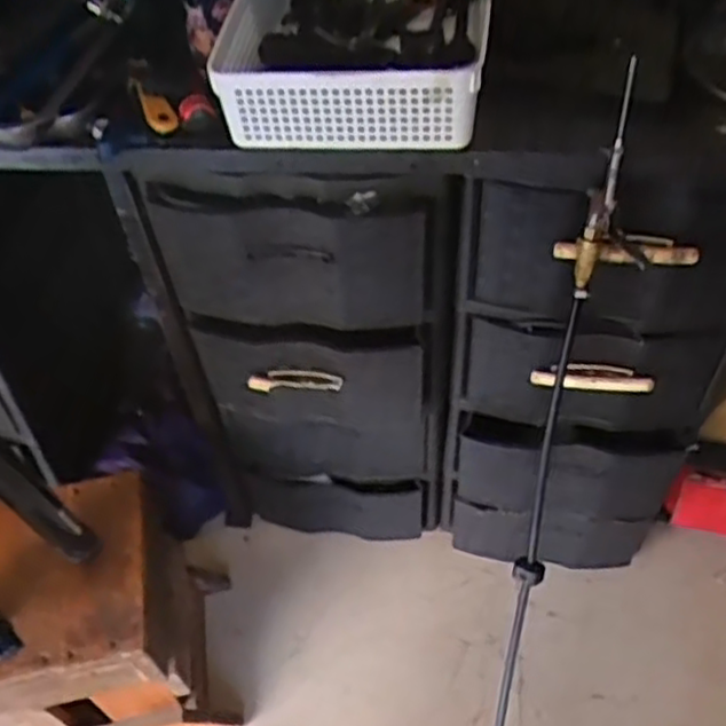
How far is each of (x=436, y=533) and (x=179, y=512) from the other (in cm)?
45.8

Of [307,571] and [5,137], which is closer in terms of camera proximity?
[5,137]

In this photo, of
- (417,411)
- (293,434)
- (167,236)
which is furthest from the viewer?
(293,434)

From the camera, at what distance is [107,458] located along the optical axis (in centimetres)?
141.6

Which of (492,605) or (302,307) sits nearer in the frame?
(302,307)

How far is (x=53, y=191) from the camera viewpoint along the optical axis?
1.218 metres

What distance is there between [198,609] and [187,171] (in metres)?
0.825

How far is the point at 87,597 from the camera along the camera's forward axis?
3.244 ft

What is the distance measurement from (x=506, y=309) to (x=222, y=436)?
0.529 m

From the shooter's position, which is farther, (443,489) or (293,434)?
(443,489)

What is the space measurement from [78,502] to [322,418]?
350mm

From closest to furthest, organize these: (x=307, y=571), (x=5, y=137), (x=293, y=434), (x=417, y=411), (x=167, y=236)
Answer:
(x=5, y=137)
(x=167, y=236)
(x=417, y=411)
(x=293, y=434)
(x=307, y=571)

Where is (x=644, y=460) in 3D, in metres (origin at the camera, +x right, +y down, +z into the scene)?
(0.383, 0.133, 1.119)

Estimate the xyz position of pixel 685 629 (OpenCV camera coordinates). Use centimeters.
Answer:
(51.3, 42.3, 132.1)

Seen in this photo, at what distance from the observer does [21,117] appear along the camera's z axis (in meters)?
0.720

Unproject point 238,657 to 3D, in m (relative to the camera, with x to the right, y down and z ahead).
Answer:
(-0.205, 0.485, 1.331)

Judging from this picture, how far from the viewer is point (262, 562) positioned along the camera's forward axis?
1472mm

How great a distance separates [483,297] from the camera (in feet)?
3.081

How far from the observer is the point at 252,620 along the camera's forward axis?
4.488 ft

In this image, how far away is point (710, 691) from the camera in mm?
1289

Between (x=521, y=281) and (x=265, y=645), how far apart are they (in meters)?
0.798

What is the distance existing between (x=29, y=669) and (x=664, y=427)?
0.857 metres

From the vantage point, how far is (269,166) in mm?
788
